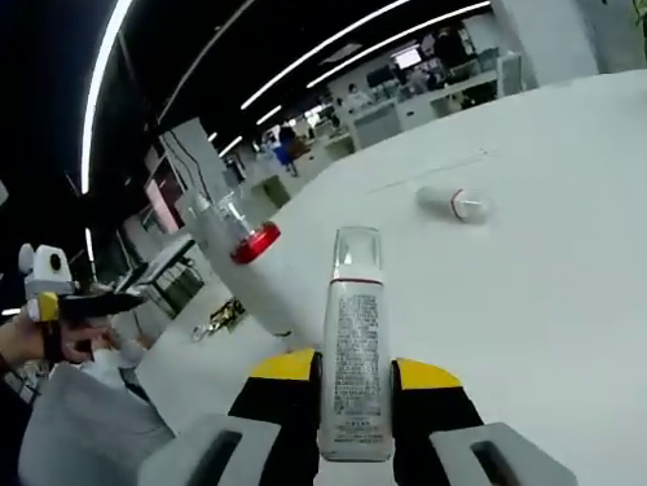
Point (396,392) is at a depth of 0.09 m.
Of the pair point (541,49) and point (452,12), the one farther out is point (452,12).
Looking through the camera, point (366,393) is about 0.09 m away.
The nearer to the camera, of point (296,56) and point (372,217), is point (372,217).
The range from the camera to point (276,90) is 5.08 m.
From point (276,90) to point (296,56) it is 0.90 m.
